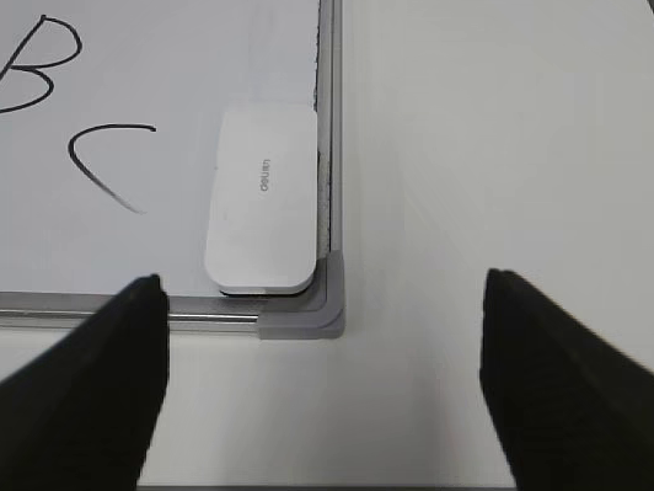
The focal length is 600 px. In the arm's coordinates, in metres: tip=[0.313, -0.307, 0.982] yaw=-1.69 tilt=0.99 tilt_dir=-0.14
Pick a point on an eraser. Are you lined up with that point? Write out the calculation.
Eraser: at (263, 198)
Spot straight below the gripper: (300, 465)
Error right in the picture ≈ -0.023 m
Error up in the picture ≈ 0.140 m
Picture right, in the arm's axes = (cos(yaw), sin(yaw)) = (cos(-1.69), sin(-1.69)) = (-0.119, -0.993)
Picture up, in the arm's axes = (-sin(yaw), cos(yaw)) = (0.993, -0.119)
Move = error right × picture right + error up × picture up = -0.023 × (-0.119, -0.993) + 0.140 × (0.993, -0.119) = (0.142, 0.006) m
New position = tip + move = (0.313, -0.307) + (0.142, 0.006) = (0.455, -0.301) m
Length of the move = √(0.142² + 0.006²) = 0.142 m
Lined up (within 0.02 m)? 0.142 ≥ 0.02, so no
